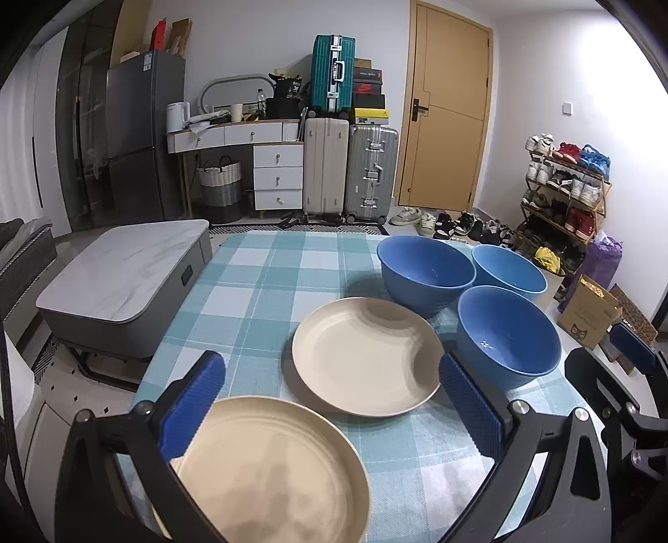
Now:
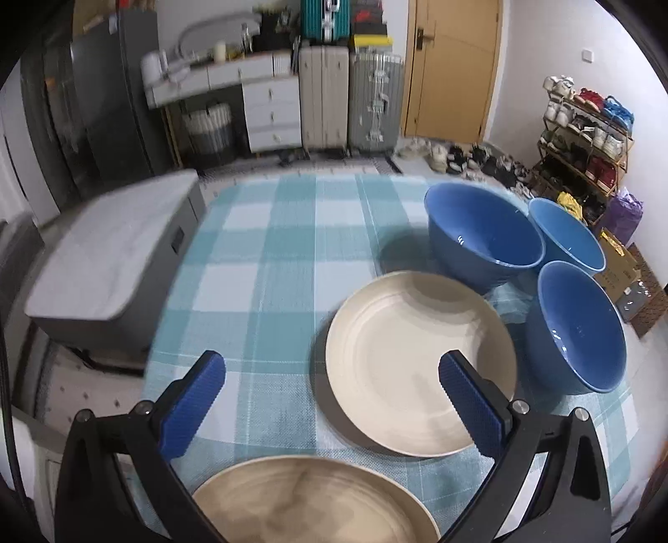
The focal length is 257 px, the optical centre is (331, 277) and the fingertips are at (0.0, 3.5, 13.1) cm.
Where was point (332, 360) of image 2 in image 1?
[297, 351]
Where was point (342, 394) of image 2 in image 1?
[303, 372]
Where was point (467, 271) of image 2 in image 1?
[410, 298]
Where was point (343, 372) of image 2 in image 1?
[304, 359]
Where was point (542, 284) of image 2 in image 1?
[463, 300]
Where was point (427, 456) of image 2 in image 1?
[366, 415]
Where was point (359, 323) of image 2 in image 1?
[319, 329]
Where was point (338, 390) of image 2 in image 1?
[301, 370]
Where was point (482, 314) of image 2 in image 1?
[420, 330]
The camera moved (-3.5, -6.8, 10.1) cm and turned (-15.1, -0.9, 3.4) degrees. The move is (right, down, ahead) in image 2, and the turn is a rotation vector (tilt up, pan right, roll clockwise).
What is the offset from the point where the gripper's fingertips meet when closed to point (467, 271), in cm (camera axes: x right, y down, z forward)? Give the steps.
In image 1: (410, 298)
Lens distortion: too large to triangulate
Depth by eye ~ 25.2 cm
Right of the camera ~ 14.8 cm
Down from the camera ~ -0.7 cm
From the fingertips = (right, down, depth) - fingertips = (14.8, -0.7, 25.2) - (0.0, 3.5, 13.1) = (14.8, -4.2, 12.1) cm
Between the fingers? no
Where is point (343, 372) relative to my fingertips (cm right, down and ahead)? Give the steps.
In image 1: (304, 359)
Lens distortion: small
Without the rotation = (304, 359) rotated by (15.1, 0.9, -3.4) degrees = (312, 290)
Parallax in y = 290 - 372 = -82 px
Pixels from centre = 290 - 277 = 13 px
Depth = (focal length * move down - pixels from centre * move ahead) / parallax = (257 * (-6.8) - 13 * 10.1) / (-82) = (-1747.6 - 131.3) / (-82) = -1878.9 / (-82) = 22.9 cm
Right of the camera ~ 1.1 cm
Down from the camera ~ 8.9 cm
From the fingertips = (right, down, depth) - fingertips = (1.1, 8.9, 22.9) - (0.0, 3.5, 13.1) = (1.1, 5.4, 9.8) cm
Between the fingers? no
